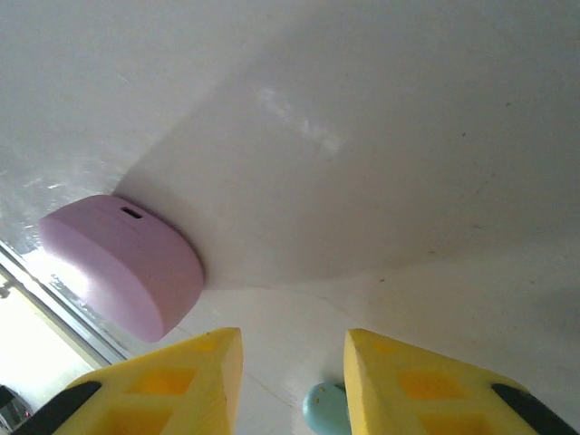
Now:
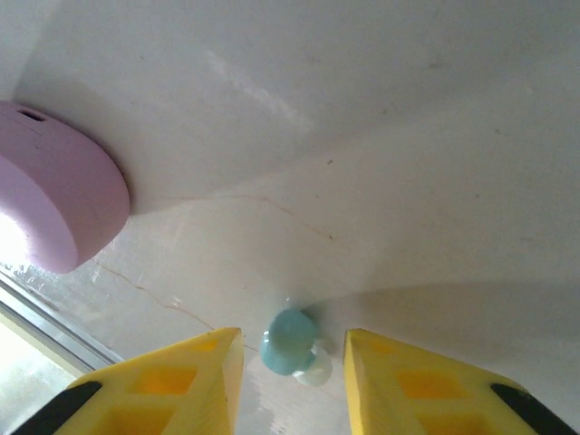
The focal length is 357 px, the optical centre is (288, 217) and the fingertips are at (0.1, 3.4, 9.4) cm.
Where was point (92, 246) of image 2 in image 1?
[174, 319]
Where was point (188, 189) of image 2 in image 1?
[257, 280]
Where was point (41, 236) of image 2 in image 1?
[135, 312]
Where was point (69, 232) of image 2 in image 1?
[155, 308]
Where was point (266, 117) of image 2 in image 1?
[328, 237]
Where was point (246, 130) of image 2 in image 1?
[310, 245]
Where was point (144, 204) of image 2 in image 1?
[216, 282]
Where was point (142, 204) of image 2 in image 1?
[214, 282]
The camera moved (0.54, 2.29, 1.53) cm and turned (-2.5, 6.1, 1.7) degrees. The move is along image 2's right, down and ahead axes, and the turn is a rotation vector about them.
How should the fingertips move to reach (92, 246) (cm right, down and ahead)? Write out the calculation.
In image 1: (174, 319)
Lens distortion: small
Corrected for the turn = (174, 319) rotated by (2.5, -6.1, -1.7) degrees = (135, 310)
Disparity in y = 310 - 246 = 64 px
Pixels from centre = 310 - 217 = 93 px
Depth = (focal length × move down - pixels from centre × move ahead) / disparity = (357 × 2.29 - 93 × 1.53) / 64 = (817.53 - 142.29) / 64 = 675.24 / 64 = 10.6 cm
Right of the camera = (x - centre x) × depth / focal length = (92 - 288) × 10.6 / 357 = -5.8 cm
Down from the camera = (y - centre y) × depth / focal length = (246 - 217) × 10.6 / 357 = 0.9 cm
Offset = (right, down, depth) - fingertips = (-5.8, 0.9, 10.6) - (0.1, 3.4, 9.4) = (-5.9, -2.5, 1.2) cm
Between the fingers? no
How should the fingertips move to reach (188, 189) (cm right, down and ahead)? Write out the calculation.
In image 1: (257, 280)
Lens distortion: small
Corrected for the turn = (257, 280) rotated by (2.5, -6.1, -1.7) degrees = (220, 266)
Disparity in y = 266 - 189 = 77 px
Pixels from centre = 266 - 217 = 49 px
Depth = (focal length × move down - pixels from centre × move ahead) / disparity = (357 × 2.29 - 49 × 1.53) / 77 = (817.53 - 74.97) / 77 = 742.56 / 77 = 9.6 cm
Right of the camera = (x - centre x) × depth / focal length = (188 - 288) × 9.6 / 357 = -2.7 cm
Down from the camera = (y - centre y) × depth / focal length = (189 - 217) × 9.6 / 357 = -0.8 cm
Offset = (right, down, depth) - fingertips = (-2.7, -0.8, 9.6) - (0.1, 3.4, 9.4) = (-2.8, -4.2, 0.2) cm
Between the fingers? no
